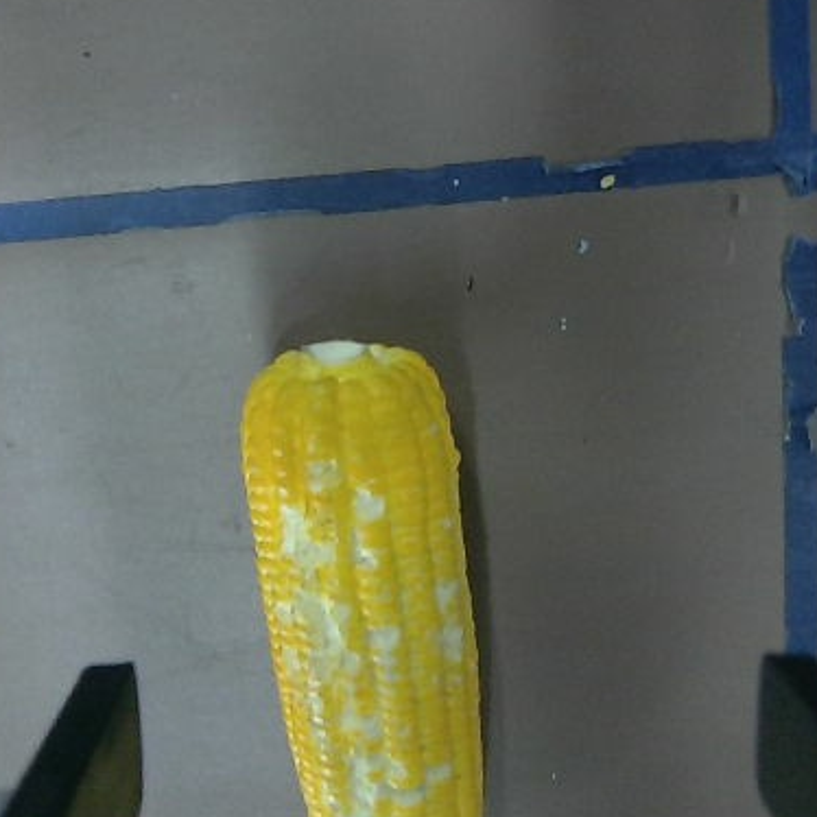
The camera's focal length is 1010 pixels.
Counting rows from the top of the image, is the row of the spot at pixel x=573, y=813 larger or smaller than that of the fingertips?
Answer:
larger
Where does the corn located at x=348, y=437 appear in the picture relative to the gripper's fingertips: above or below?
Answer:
above
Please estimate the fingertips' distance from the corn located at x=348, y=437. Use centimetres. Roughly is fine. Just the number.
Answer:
7
